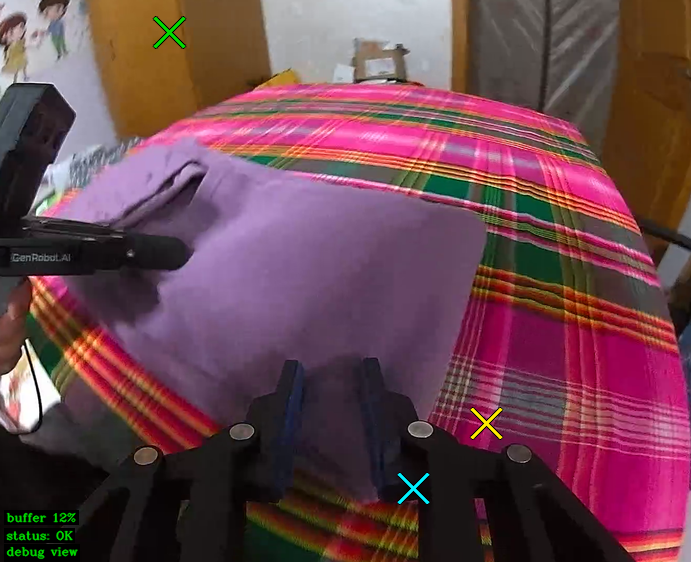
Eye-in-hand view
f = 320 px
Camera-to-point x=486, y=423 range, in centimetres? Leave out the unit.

11.6

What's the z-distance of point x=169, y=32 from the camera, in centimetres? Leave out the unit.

86.6

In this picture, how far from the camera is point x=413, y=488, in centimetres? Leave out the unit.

6.3

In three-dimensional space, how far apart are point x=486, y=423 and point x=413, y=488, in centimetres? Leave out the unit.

6.9

